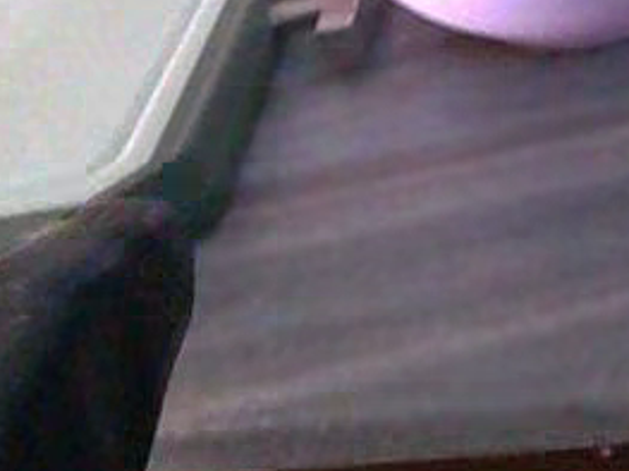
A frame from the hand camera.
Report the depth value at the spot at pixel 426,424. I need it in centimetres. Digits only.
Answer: 18.1
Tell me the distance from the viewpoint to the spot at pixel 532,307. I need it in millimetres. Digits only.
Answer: 188
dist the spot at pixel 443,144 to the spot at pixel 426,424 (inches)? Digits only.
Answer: 3.2
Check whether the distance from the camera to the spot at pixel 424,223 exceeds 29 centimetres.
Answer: nope
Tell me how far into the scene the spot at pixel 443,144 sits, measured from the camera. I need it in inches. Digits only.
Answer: 9.3
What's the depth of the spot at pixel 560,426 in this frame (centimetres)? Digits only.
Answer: 17.2
